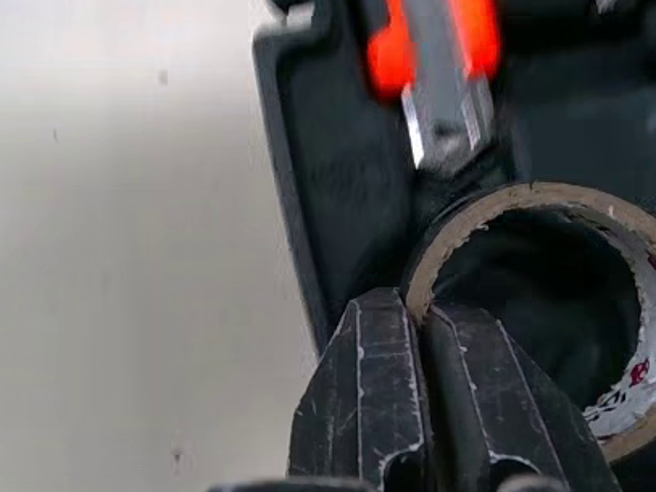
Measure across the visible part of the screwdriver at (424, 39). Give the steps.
Physical span: about 2.9 cm
Endpoints: (366, 50), (496, 27)
Apparent span = sqrt((496 - 366)^2 + (50 - 27)^2) = 132 px
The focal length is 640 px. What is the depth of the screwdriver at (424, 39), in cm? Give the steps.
Distance = focal length * physical span / apparent span = 640 * 2.9 / 132 = 14.1 cm
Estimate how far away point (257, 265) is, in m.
0.16
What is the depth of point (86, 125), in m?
0.17
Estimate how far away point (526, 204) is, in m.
0.11
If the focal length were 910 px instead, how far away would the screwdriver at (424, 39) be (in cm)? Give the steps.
Distance = focal length * physical span / apparent span = 910 * 2.9 / 132 = 20.0 cm
